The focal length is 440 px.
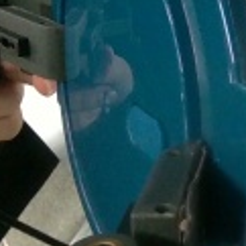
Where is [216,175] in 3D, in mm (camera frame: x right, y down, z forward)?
(21, 12, 96)

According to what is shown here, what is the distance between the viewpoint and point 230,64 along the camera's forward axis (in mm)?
91

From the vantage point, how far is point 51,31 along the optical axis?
0.212 metres

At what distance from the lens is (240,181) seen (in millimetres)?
89

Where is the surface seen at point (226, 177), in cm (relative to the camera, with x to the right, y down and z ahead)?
(2.2, 1.2, 9.3)

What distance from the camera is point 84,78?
20.4cm

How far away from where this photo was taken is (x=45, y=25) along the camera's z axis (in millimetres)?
215

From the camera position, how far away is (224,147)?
9.4cm

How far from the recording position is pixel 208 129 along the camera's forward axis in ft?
0.325

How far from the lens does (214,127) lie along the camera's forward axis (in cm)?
9.7
